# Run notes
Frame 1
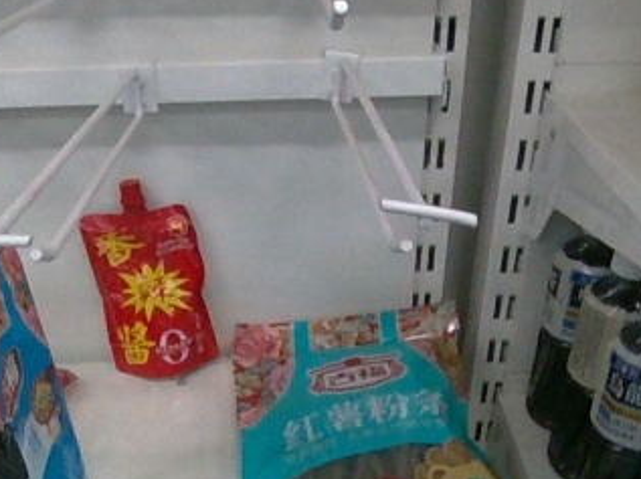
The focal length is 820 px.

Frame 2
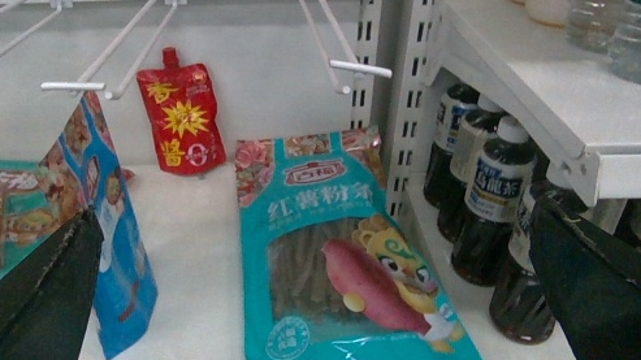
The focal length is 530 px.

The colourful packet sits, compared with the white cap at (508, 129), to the left in the photo.
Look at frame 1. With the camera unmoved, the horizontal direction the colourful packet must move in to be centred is right.
